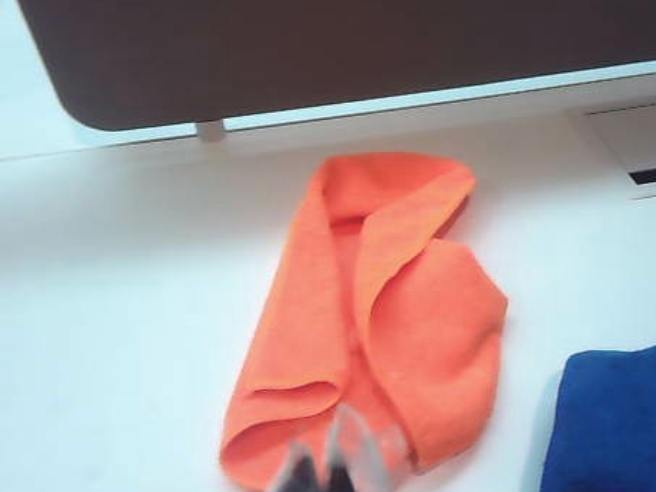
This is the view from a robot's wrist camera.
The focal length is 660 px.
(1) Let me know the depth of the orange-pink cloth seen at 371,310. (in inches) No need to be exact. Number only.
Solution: 16
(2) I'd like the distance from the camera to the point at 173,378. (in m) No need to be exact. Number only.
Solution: 0.41
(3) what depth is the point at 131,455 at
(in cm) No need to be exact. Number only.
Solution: 37
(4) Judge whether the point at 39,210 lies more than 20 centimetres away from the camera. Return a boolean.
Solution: true
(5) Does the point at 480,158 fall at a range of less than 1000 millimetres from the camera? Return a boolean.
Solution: true
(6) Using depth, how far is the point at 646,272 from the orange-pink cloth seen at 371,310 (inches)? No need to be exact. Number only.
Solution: 8
